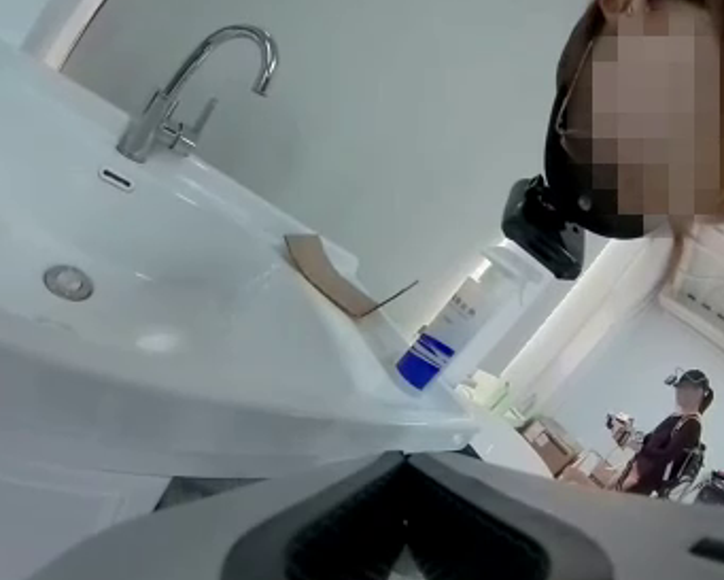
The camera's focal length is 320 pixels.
Quick one: how much further out is the spot at column 506, row 71 than the blue-labelled bottle at column 451, row 334? I need it in inches. Round it.
Answer: 18
The spot at column 330, row 202 vs the chrome faucet at column 147, row 130, which is nearer the lens?
Answer: chrome faucet at column 147, row 130
Is the gap between the camera and the spot at column 417, row 28 smaller than 10 inches? Reply YES or NO.
Answer: NO.
Not the pixel distance, the real one: how far is the chrome faucet at column 147, row 130 from the blue-labelled bottle at column 451, row 334? I need it in inches. Round it.
Answer: 21
Compute the depth of the spot at column 654, row 366 in camera coordinates. I need it in inches. Round it.
Answer: 113
The spot at column 463, row 270 or the spot at column 105, row 355, which one's closer?
Answer: spot at column 105, row 355
how far away is the spot at column 423, row 360 from the camera in this shot
I need it in inches. Round it.
Answer: 17
